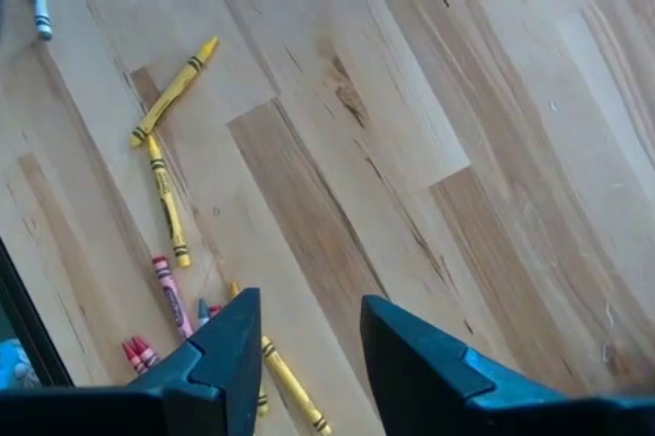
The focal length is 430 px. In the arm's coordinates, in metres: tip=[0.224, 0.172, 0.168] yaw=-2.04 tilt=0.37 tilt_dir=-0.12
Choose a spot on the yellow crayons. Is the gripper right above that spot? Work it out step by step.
Yellow crayons: pixel (159, 110)
Going straight down, the gripper lands at: (331, 260)
Offset right in the picture ≈ -0.118 m
Offset up in the picture ≈ 0.103 m
Picture right, in the arm's axes = (cos(yaw), sin(yaw)) = (cos(-2.04), sin(-2.04)) = (-0.452, -0.892)
Picture up, in the arm's axes = (-sin(yaw), cos(yaw)) = (0.892, -0.452)
Move = offset right × picture right + offset up × picture up = -0.118 × (-0.452, -0.892) + 0.103 × (0.892, -0.452) = (0.145, 0.059) m
New position = tip + move = (0.224, 0.172) + (0.145, 0.059) = (0.369, 0.231) m
Distance to move = √(0.145² + 0.059²) = 0.157 m
Lined up (within 0.02 m)? 0.157 ≥ 0.02, so no
